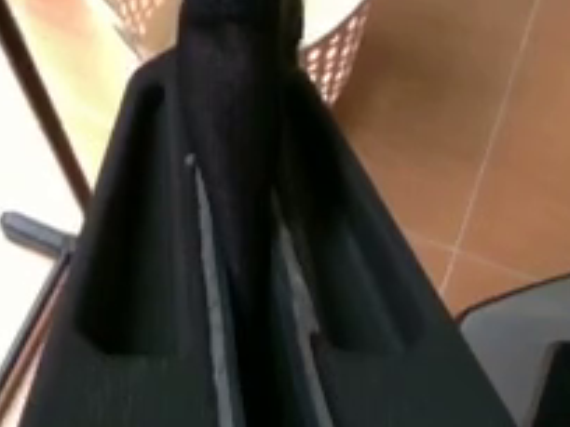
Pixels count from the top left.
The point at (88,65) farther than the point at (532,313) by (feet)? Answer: 1.4
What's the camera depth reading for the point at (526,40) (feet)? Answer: 4.9
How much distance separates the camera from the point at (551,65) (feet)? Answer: 4.9
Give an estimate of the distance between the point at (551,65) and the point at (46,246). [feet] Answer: 2.7
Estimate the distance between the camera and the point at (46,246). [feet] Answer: 4.4
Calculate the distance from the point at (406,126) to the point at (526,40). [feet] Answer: 0.8
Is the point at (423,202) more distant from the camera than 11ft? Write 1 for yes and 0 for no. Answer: 0
